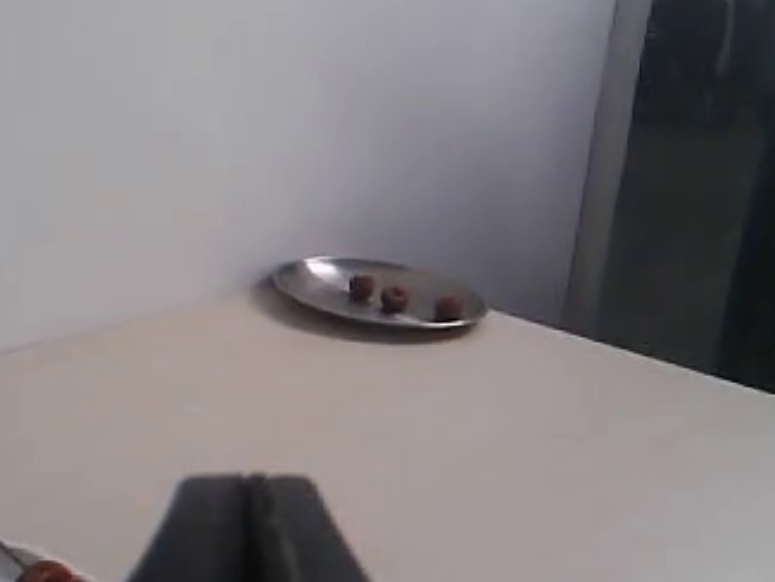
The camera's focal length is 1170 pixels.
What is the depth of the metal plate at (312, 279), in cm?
110.5
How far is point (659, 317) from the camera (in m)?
1.89
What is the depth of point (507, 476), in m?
0.75
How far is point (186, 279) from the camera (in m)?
1.03
